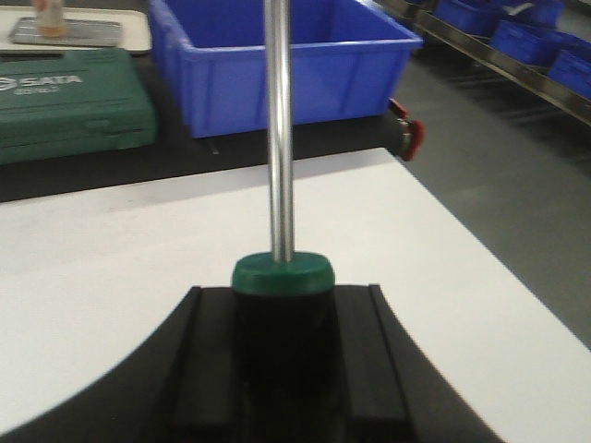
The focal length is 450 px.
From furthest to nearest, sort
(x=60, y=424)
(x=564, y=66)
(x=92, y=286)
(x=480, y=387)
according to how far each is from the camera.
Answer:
(x=564, y=66) > (x=92, y=286) > (x=480, y=387) > (x=60, y=424)

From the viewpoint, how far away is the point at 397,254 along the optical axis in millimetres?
732

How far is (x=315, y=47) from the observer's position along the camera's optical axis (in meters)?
0.795

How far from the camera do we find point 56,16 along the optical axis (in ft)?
3.435

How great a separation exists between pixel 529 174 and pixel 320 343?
2627 mm

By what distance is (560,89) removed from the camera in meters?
2.490

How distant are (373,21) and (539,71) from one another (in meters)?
2.094

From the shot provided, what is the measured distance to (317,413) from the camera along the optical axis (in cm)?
10.1

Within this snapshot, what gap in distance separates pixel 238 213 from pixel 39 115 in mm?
338

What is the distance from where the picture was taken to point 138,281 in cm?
62.1

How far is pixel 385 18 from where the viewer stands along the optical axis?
95.6 centimetres

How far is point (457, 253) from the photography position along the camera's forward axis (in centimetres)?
75.3

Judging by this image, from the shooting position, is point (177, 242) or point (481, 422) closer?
point (481, 422)

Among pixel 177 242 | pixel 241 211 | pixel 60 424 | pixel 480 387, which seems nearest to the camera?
pixel 60 424

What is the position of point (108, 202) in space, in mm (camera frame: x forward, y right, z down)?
(734, -286, 3)

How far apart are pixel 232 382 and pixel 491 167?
259.2 cm

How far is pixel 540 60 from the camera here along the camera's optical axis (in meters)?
2.685

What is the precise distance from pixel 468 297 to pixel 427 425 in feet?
2.210

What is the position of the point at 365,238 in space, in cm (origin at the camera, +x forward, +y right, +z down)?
(75.0, 12.9, 6.3)

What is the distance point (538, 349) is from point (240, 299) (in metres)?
0.648

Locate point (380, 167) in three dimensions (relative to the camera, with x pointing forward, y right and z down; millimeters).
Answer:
(918, 190, -67)

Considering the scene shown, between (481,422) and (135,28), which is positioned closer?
(481,422)

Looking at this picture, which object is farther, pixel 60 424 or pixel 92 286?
pixel 92 286
